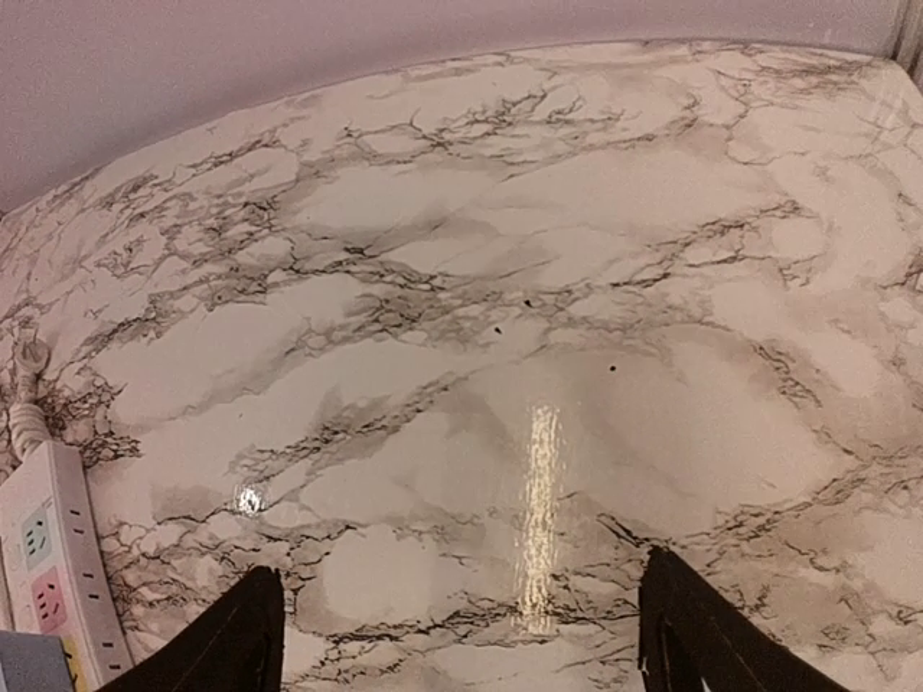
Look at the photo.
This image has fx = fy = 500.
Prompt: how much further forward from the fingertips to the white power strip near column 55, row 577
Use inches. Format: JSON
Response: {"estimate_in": 2}

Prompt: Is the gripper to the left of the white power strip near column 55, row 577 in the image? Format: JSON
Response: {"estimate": false}

